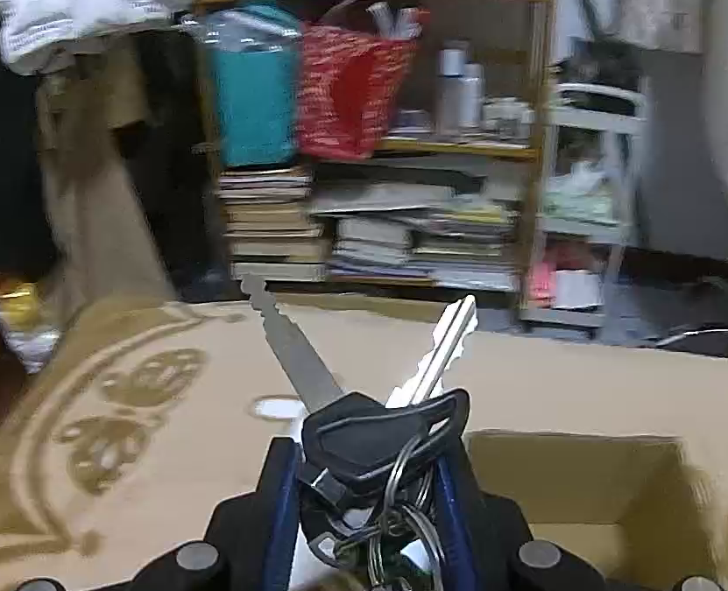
[request] Which is further into the scene, the spot at (478,22) or the spot at (290,518)?
[reply] The spot at (478,22).
[request] Need depth of the spot at (86,219) from the camera.
[reply] About 1.06 m.
[request] Can you measure the spot at (86,219) to the spot at (55,520)?
[reply] About 0.85 m.
[request] What depth does the camera see the spot at (166,203) at?
[reply] About 1.21 m.
[request] The spot at (542,456) is how far from the camera?
[reply] About 0.31 m.
[request] how far away is the spot at (55,520) from the camera in this shot
[reply] About 0.37 m.
[request] the depth at the spot at (246,220)?
[reply] About 1.16 m.
